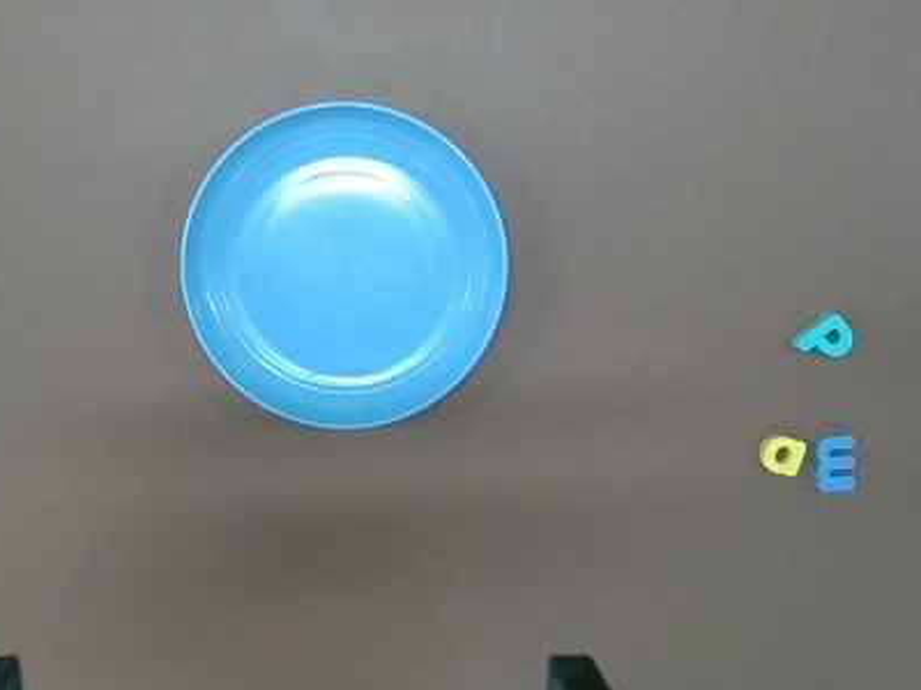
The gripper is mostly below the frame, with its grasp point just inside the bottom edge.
Q: Is the blue plate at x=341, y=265 inside 70 centimeters of the manipulator's finger tips? Write 1 for yes and 0 for no.
A: 1
